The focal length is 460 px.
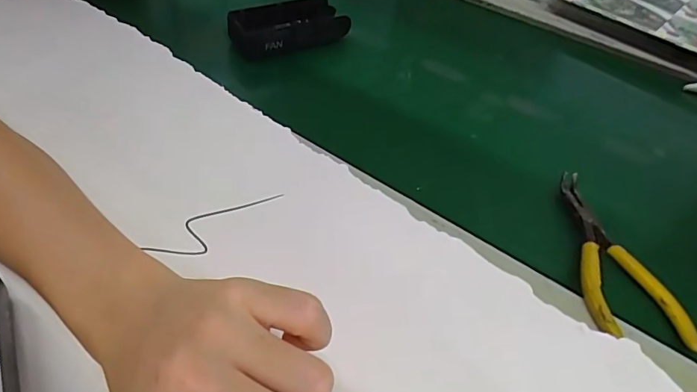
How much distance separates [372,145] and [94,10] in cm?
27.4

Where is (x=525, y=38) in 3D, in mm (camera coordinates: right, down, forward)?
(168, -153, 462)

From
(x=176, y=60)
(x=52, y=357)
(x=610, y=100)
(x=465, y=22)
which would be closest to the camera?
(x=52, y=357)

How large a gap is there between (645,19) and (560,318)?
385 millimetres

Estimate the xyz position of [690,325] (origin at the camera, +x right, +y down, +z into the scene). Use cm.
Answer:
(17.8, 6.8, 27.3)

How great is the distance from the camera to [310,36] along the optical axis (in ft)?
1.331

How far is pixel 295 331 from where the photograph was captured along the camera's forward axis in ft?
0.521

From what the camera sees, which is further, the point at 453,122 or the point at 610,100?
the point at 610,100

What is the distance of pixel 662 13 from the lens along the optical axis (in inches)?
19.54

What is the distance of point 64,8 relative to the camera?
376mm

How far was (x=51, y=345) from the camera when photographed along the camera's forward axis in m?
0.204

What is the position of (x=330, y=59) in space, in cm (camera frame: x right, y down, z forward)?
(-1.8, -12.3, 40.9)

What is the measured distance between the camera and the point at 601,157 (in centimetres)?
36.2

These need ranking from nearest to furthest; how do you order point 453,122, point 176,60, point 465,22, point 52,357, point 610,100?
point 52,357 → point 176,60 → point 453,122 → point 610,100 → point 465,22

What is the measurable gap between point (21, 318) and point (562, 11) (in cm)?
53.4

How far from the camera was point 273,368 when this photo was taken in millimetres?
149

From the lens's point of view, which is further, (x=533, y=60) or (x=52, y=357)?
(x=533, y=60)

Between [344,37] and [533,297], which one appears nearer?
[533,297]

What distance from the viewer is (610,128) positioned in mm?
389

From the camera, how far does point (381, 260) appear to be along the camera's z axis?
261mm

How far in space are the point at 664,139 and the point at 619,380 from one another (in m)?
0.242

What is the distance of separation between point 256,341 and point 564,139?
303 mm

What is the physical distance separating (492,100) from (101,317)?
0.330 meters
